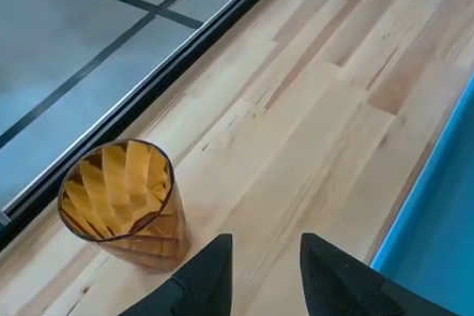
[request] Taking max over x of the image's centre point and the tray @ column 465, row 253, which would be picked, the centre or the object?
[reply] The object
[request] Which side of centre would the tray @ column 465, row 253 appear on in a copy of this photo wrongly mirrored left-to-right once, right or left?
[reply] Left
